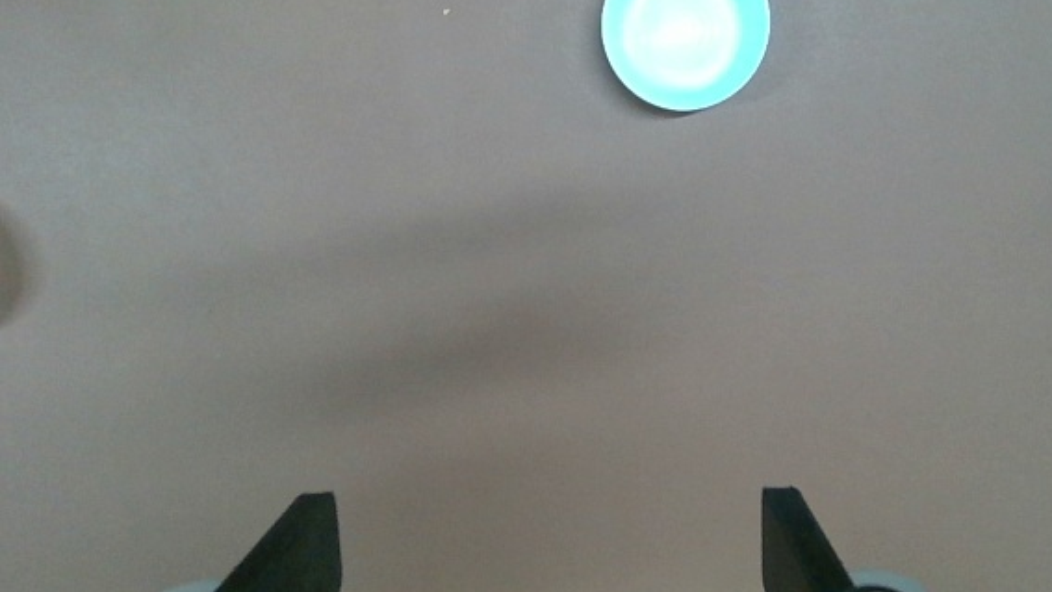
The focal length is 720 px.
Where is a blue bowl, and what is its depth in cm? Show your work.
Position in the image: (687, 13)
Edges: (602, 24), (769, 24)
Span in pixels = 769 − 602 = 167 px
True span ≈ 12.1 cm
Depth = focal length × true span ÷ span in pixels = 720 × 12.1 ÷ 167 = 52.2 cm
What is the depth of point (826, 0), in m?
0.538
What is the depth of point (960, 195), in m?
0.560
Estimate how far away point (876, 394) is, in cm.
58.9
